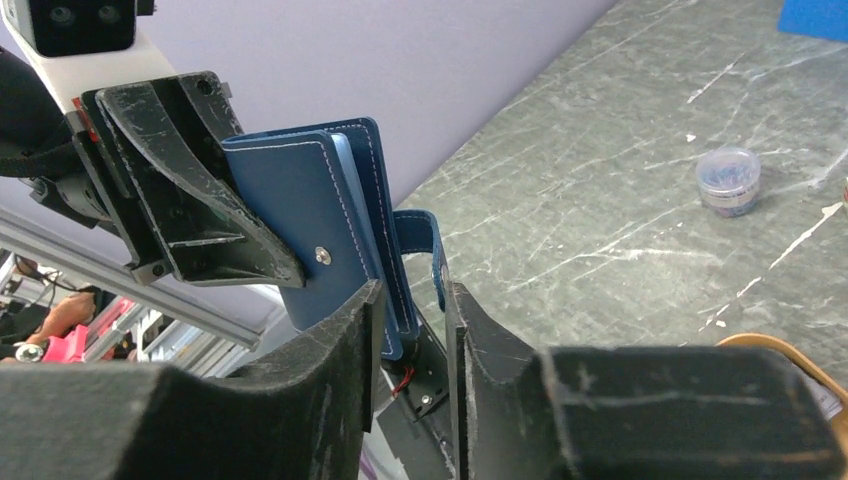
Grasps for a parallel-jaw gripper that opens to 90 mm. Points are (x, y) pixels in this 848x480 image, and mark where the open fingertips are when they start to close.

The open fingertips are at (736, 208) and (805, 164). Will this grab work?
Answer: No

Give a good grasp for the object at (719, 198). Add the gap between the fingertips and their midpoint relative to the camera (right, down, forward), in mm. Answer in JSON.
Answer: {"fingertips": [[688, 189], [772, 181]], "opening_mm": 80, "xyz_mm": [335, -59, 485]}

